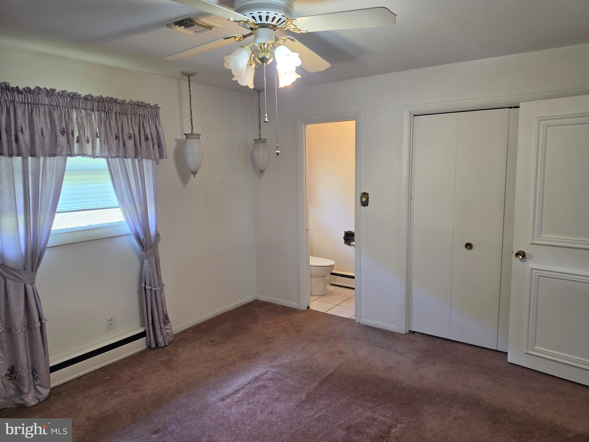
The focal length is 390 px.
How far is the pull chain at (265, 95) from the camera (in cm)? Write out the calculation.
Edges: (265, 65), (266, 123)
Physical size ≈ 28.8 cm
Apparent size = √((266 - 265)² + (123 - 65)²) = 58 px
Distance = focal length · physical size / apparent size = 390 · 28.8 / 58 = 193.7 cm
